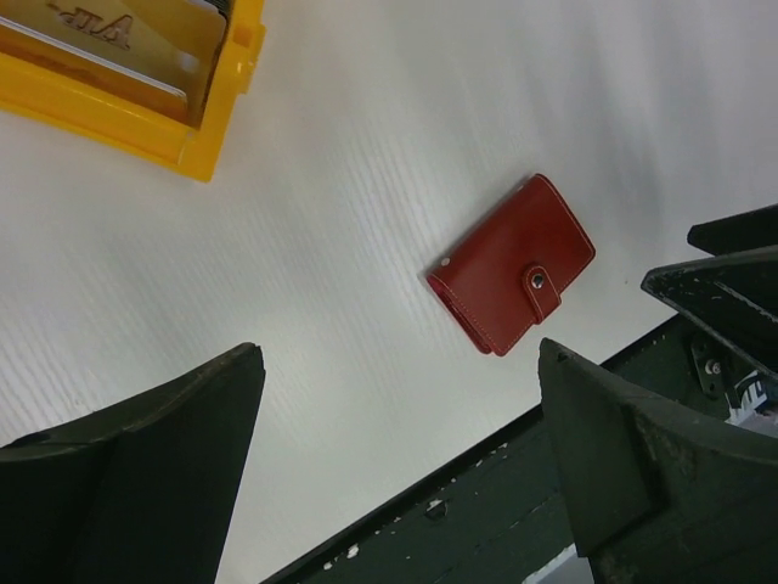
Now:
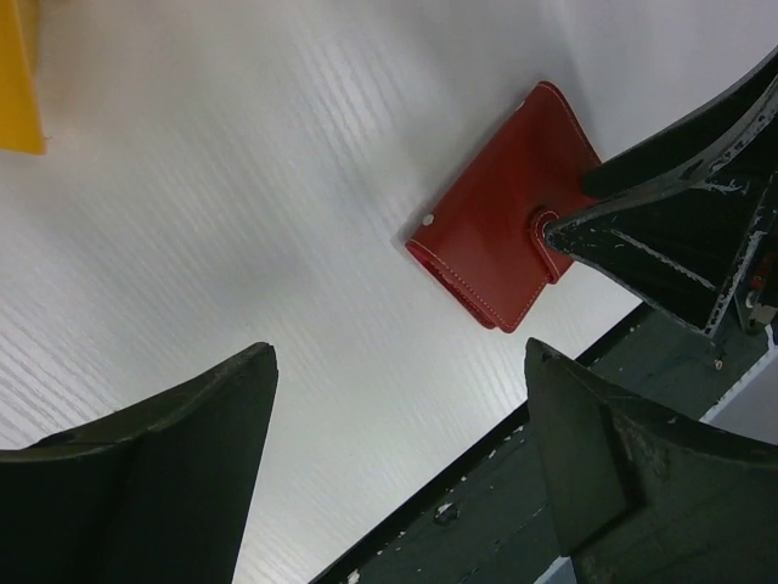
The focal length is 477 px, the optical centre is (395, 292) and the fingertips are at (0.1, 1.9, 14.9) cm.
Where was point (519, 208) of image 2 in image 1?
[516, 261]
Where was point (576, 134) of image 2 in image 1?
[561, 214]
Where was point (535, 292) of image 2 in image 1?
[524, 328]
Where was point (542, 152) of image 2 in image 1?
[535, 223]
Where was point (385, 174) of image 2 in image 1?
[417, 225]
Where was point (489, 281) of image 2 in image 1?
[487, 313]
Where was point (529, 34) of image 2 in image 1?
[531, 141]
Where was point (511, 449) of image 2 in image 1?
[495, 462]
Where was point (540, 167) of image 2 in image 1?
[532, 234]
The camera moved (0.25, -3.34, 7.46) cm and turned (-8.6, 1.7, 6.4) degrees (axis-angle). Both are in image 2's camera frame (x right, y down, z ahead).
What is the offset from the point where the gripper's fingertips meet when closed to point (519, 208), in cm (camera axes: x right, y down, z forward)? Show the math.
Same point in image 1: (516, 261)
Lens distortion: small
With the camera's turn undone = (516, 261) rotated by (8.6, -1.7, -6.4) degrees = (495, 176)
Shift in y = 176 - 208 = -32 px
Pixels from centre = 176 - 292 = -116 px
Depth = (focal length * move down - pixels from centre * move ahead) / shift = (477 * (-3.34) - (-116) * 7.46) / (-32) = (-1593.18 - (-865.36)) / (-32) = -727.82 / (-32) = 22.7 cm
Right of the camera = (x - centre x) * depth / focal length = (519 - 395) * 22.7 / 477 = 5.9 cm
Down from the camera = (y - centre y) * depth / focal length = (208 - 292) * 22.7 / 477 = -4.0 cm
Offset = (right, down, depth) - fingertips = (5.9, -4.0, 22.7) - (0.1, 1.9, 14.9) = (5.8, -5.9, 7.8) cm
Between the fingers? no
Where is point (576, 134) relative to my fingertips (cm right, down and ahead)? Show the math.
Same point in image 1: (561, 214)
Lens distortion: small
With the camera's turn undone = (561, 214) rotated by (8.6, -1.7, -6.4) degrees = (537, 121)
Shift in x = 537 - 576 = -39 px
Pixels from centre = 537 - 395 = 142 px
Depth = (focal length * move right - pixels from centre * move ahead) / shift = (477 * 0.25 - 142 * 7.46) / (-39) = (119.25 - 1059.32) / (-39) = -940.07 / (-39) = 24.1 cm
Right of the camera ≈ 9.3 cm
Down from the camera ≈ -8.1 cm
Offset = (right, down, depth) - fingertips = (9.3, -8.1, 24.1) - (0.1, 1.9, 14.9) = (9.2, -10.0, 9.2) cm
Between the fingers? no
